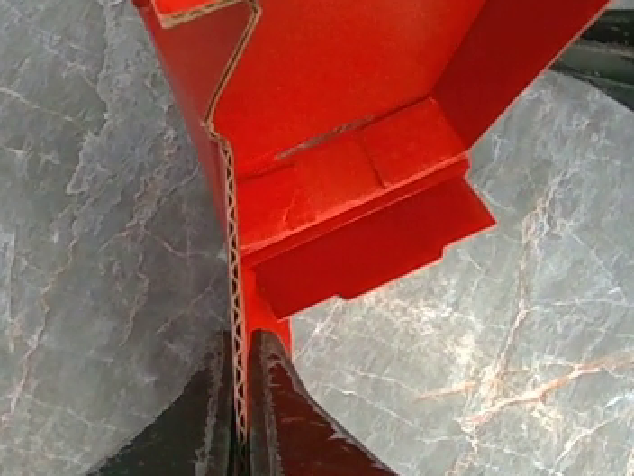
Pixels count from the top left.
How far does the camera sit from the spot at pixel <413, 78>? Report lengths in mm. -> The camera is 223 mm from the spot at pixel <413, 78>.
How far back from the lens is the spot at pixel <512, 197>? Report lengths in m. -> The spot at pixel <512, 197> sits about 0.27 m away.
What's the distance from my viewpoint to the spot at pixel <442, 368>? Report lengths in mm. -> It's 261 mm away.
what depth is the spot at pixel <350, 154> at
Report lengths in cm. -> Around 24 cm.
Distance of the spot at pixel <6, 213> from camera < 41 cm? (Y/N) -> Y.
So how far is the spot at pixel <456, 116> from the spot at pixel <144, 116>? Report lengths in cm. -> Looks like 10 cm.
